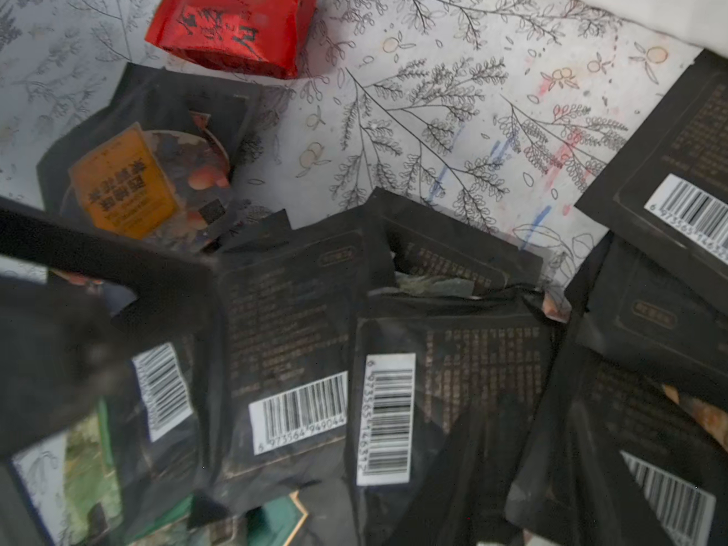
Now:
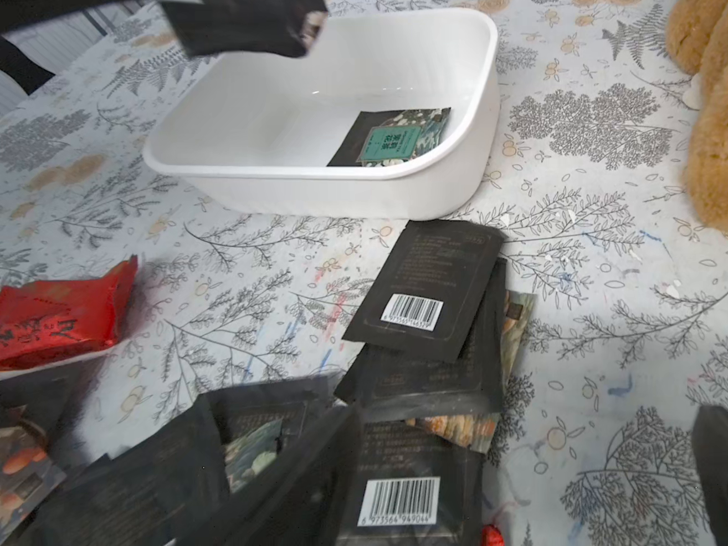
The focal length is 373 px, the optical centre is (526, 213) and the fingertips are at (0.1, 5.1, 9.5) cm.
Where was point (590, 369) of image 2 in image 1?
out of view
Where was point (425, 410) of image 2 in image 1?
[698, 387]
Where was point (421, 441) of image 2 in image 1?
[689, 427]
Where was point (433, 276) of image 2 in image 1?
out of view
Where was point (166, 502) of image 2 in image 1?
[336, 321]
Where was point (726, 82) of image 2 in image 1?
out of view
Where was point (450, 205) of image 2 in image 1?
out of view
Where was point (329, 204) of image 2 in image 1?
out of view
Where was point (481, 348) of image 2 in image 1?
out of view
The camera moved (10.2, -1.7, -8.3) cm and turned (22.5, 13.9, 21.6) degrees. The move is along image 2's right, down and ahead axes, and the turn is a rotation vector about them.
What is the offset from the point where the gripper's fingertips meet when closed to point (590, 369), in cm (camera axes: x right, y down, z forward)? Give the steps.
Match in image 1: out of view, so can't triangulate
Estimated depth ≈ 19.9 cm
Right of the camera ≈ 3.4 cm
Down from the camera ≈ 7.8 cm
From the fingertips = (right, down, depth) - fingertips = (3.4, 7.8, 19.9) - (0.1, 5.1, 9.5) = (3.3, 2.7, 10.4) cm
Is that point where the fingertips would close? no
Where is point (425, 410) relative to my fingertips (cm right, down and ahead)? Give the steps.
Match in image 1: (698, 387)
Lens distortion: small
Corrected for the turn = (698, 387) rotated by (-22.5, -13.9, -21.6) degrees = (715, 496)
Parallax in x = 715 - 425 = 290 px
Pixels from centre = 715 - 526 = 189 px
Depth = (focal length × move right - pixels from centre × move ahead) / parallax = (373 × 10.2 - 189 × (-8.3)) / 290 = (3804.6 - (-1568.7)) / 290 = 5373.3 / 290 = 18.5 cm
Right of the camera ≈ -5.0 cm
Down from the camera ≈ 9.1 cm
From the fingertips = (right, down, depth) - fingertips = (-5.0, 9.1, 18.5) - (0.1, 5.1, 9.5) = (-5.1, 4.0, 9.0) cm
Is that point where the fingertips would close? no
